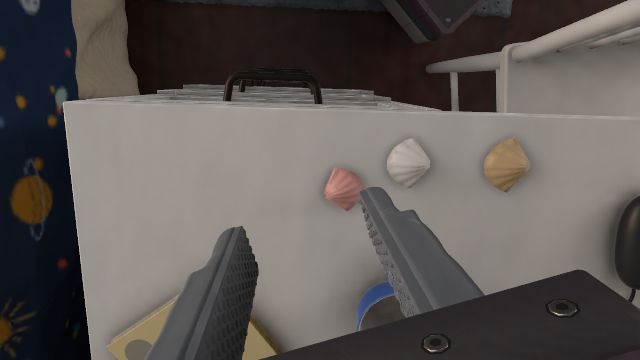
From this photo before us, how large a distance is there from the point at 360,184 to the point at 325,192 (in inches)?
1.39

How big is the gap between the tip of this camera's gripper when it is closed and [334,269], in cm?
24.8

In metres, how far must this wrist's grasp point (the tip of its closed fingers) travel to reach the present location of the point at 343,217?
0.227

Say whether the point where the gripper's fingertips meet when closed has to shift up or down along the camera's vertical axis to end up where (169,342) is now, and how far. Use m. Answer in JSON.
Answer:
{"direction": "down", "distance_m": 0.019}

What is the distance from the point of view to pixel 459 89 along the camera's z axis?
1118mm

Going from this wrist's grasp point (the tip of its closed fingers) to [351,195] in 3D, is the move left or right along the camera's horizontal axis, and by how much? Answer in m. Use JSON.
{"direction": "right", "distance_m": 0.036}

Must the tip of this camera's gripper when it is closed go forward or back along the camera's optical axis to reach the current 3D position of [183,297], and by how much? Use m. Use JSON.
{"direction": "back", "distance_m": 0.056}

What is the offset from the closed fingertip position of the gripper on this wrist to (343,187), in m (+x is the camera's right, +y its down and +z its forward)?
(0.028, -0.016, 0.204)

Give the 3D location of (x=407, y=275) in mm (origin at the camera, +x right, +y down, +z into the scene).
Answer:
(23, 25, 105)

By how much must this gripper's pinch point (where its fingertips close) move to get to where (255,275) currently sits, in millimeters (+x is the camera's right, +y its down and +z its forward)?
(-22, 18, -9)

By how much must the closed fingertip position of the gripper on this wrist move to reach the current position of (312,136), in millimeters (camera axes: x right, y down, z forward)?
(-2, -66, 203)

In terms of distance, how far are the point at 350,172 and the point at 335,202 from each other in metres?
0.033

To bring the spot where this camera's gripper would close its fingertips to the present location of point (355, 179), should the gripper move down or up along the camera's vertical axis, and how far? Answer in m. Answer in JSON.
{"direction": "up", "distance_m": 0.024}

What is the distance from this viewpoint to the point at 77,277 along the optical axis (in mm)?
661

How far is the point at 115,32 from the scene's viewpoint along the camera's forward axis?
872 millimetres

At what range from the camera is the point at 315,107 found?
0.406 metres

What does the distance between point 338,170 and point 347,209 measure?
0.041 m

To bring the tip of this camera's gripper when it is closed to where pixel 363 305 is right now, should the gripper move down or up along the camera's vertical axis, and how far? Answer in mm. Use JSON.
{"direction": "down", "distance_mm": 96}

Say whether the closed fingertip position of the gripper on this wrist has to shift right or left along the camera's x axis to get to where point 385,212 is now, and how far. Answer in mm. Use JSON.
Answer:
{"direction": "right", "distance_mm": 29}

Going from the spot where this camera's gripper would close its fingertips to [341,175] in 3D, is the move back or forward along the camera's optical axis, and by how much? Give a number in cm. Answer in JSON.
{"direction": "forward", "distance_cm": 20.8}
